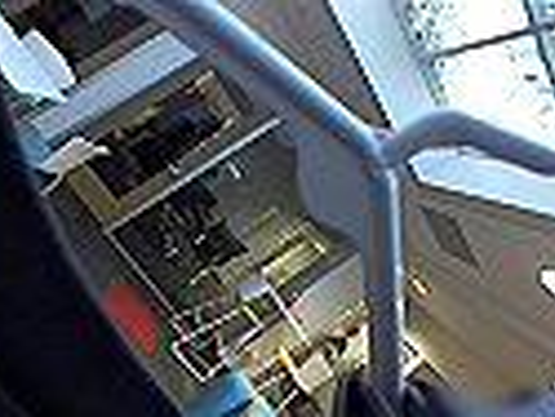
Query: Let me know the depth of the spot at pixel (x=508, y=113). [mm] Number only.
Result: 3014
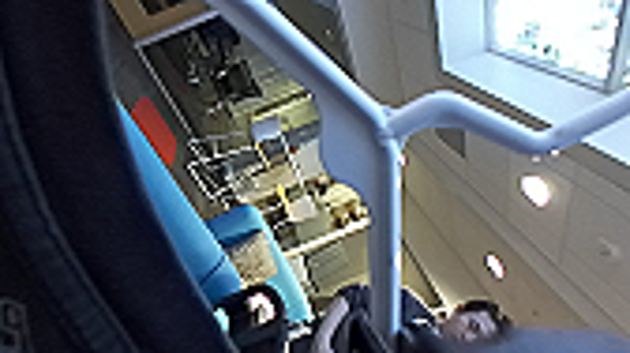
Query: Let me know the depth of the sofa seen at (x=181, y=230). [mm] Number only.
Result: 1032
